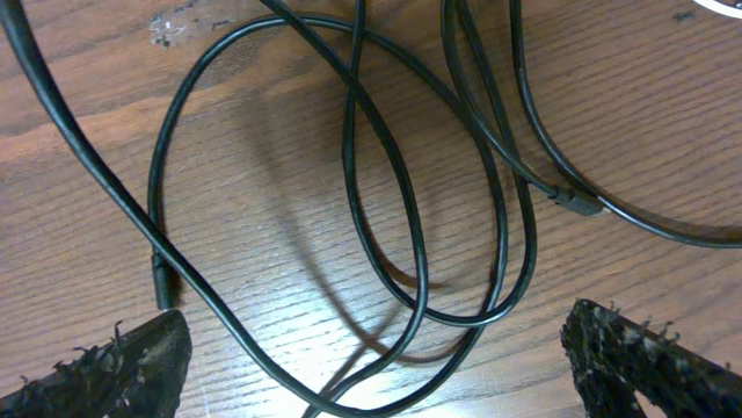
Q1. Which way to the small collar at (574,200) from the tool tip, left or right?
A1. Right

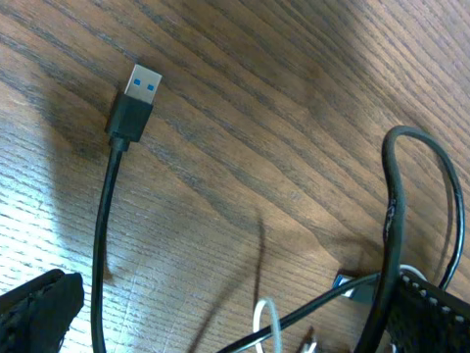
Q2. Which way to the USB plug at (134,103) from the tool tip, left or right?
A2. Left

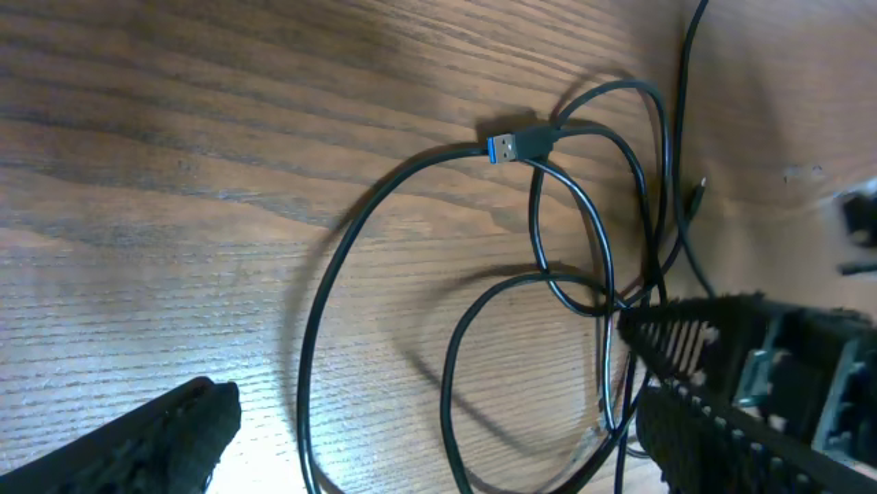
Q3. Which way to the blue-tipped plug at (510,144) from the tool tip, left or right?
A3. Right

